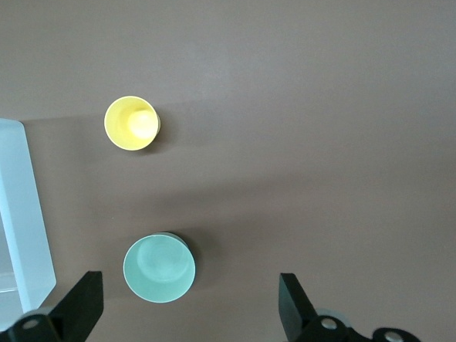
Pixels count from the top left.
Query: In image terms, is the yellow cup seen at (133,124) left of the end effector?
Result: Yes.
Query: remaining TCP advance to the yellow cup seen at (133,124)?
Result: 349 millimeters.
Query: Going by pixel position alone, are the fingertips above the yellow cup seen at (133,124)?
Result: No.
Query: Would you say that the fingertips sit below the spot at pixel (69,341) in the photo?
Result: No.
